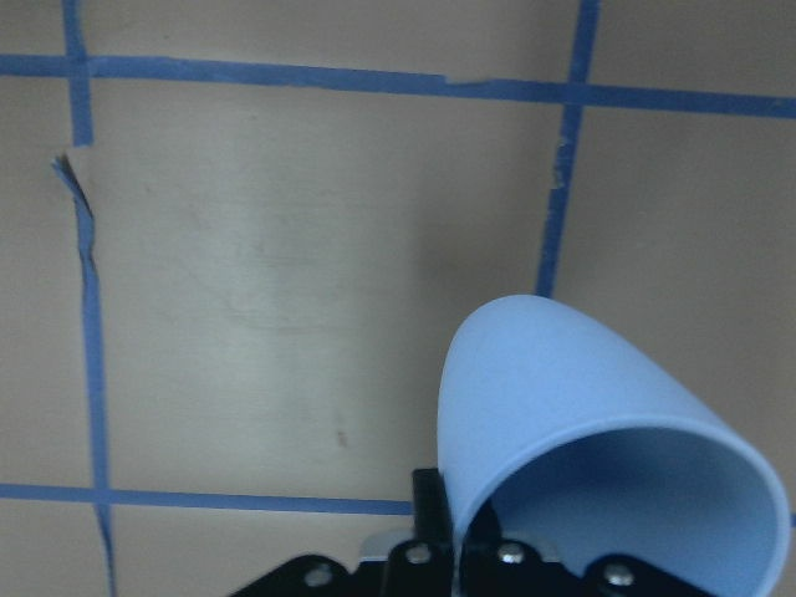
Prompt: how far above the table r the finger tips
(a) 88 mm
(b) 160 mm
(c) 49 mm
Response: b

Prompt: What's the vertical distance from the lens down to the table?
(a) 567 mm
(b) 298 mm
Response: b

